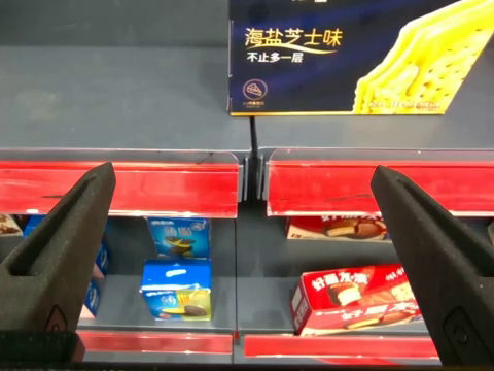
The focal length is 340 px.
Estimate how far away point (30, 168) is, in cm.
23.1
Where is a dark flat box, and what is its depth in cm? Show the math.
Location: (367, 57)
Edges: (228, 58), (478, 58)
Size in pixels = 478 − 228 = 250 px
Real size ≈ 15.6 cm
Depth = focal length × real size / size in pixels = 340 × 15.6 / 250 = 21.2 cm
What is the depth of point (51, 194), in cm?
23.8
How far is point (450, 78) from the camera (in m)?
0.222
